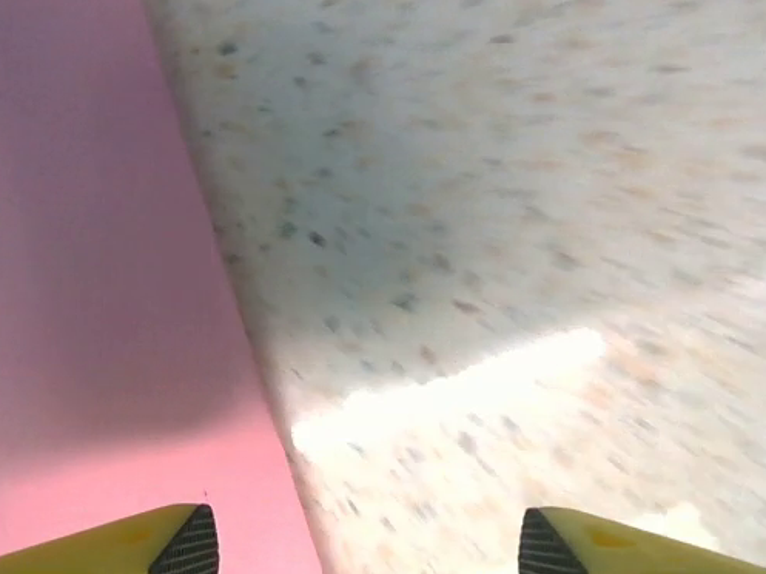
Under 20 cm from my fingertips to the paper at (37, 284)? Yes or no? Yes.
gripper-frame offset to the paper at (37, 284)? Left: 6.0 cm, up: 2.8 cm, forward: 3.0 cm.
